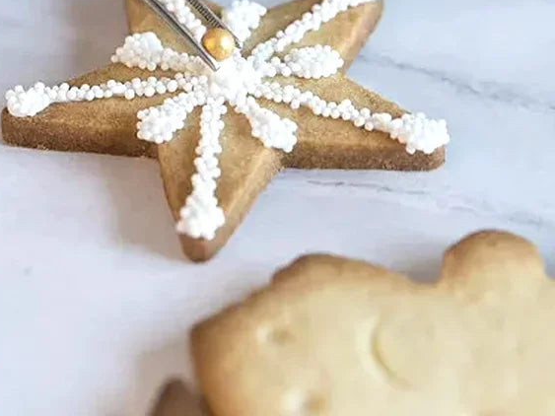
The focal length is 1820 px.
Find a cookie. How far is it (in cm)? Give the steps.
Location: (231, 104)
Opposite edges: (2, 123), (444, 123)
Apparent span = 444 − 2 = 442 px
Actual span ≈ 7.5 cm
Depth = focal length × actual span / apparent span = 1820 × 7.5 / 442 = 30.9 cm
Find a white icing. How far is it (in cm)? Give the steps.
Location: (234, 90)
Opposite edges: (6, 99), (444, 122)
Apparent span = √((444 − 6)² + (122 − 99)²) = 439 px
Actual span ≈ 7.6 cm
Depth = focal length × actual span / apparent span = 1820 × 7.6 / 439 = 31.5 cm
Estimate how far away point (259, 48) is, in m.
0.322
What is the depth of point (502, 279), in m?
0.285
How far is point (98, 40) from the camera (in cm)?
33.7
